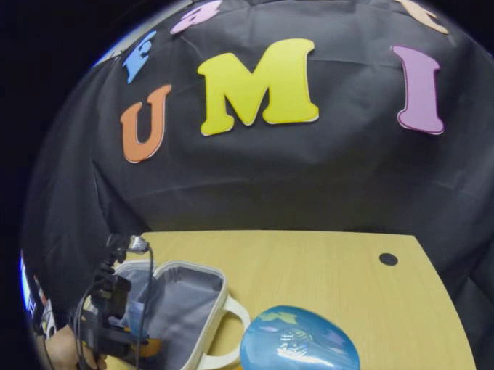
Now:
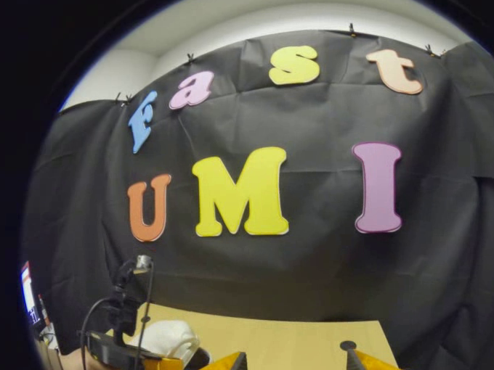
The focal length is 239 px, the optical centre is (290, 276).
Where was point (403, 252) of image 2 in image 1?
[443, 161]
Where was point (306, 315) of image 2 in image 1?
[334, 223]
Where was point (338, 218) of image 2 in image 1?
[378, 108]
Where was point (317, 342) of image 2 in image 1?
[352, 254]
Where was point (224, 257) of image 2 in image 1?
[236, 155]
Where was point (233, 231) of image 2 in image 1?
[248, 122]
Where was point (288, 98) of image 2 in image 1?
[311, 6]
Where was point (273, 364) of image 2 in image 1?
[304, 278]
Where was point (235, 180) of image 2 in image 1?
[251, 70]
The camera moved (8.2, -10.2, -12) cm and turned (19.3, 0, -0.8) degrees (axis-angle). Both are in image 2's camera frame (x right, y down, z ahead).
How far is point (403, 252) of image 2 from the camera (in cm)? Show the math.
Same point in image 1: (443, 161)
Lens distortion: too large to triangulate
Depth by eye: about 74.8 cm
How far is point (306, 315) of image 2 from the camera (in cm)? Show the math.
Same point in image 1: (334, 223)
Lens distortion: too large to triangulate
Depth by eye: about 87.9 cm
